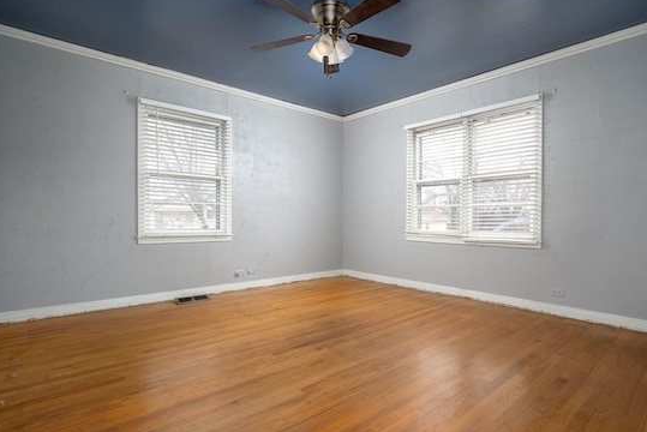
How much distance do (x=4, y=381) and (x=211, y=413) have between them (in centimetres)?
145

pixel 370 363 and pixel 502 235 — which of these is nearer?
pixel 370 363

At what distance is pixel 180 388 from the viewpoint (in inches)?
78.0

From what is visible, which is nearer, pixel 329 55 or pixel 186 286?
pixel 329 55

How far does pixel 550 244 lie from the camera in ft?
11.2

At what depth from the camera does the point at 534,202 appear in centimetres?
357

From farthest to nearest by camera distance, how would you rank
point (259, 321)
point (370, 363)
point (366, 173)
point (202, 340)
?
1. point (366, 173)
2. point (259, 321)
3. point (202, 340)
4. point (370, 363)

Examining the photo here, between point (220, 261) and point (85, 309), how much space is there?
1514 mm

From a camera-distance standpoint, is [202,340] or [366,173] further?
[366,173]

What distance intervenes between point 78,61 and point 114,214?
1604mm

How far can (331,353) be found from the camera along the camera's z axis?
8.05 ft

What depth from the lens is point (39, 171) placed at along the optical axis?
3.44m

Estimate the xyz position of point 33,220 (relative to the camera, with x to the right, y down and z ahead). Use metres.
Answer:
(-2.84, 0.05, 3.40)

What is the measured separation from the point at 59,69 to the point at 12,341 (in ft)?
8.59

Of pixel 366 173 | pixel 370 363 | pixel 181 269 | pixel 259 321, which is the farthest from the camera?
pixel 366 173

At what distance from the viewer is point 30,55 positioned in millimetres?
3422

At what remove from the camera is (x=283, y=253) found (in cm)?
518

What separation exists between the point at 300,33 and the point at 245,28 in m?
0.51

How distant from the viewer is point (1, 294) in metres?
3.23

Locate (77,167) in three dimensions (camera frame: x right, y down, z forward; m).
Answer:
(-2.56, -0.50, 3.62)

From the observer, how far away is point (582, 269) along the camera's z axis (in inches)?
126

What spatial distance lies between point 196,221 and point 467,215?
353 centimetres

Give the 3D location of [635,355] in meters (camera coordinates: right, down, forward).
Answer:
(2.35, 1.05, 2.32)
